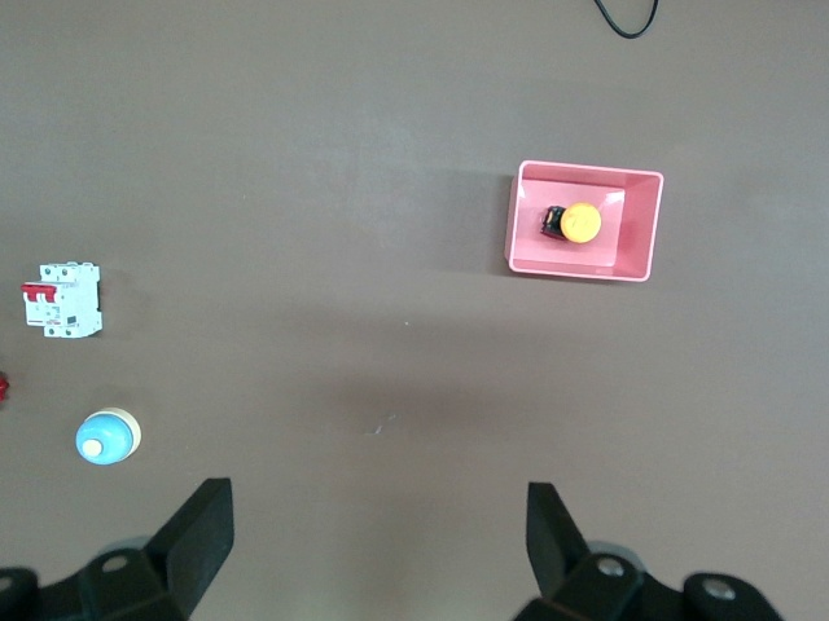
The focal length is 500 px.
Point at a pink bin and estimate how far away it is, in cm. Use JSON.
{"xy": [626, 197], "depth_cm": 55.3}
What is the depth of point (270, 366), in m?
0.58
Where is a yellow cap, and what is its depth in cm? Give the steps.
Position in the image: (579, 219)
Edges: (560, 222), (600, 222)
Apparent span = 600 − 560 = 40 px
Physical span ≈ 3.8 cm
Distance from the camera = focal length × physical span ÷ apparent span = 500 × 3.8 ÷ 40 = 47.5 cm
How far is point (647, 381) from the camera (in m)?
0.59
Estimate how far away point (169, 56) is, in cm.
52.8
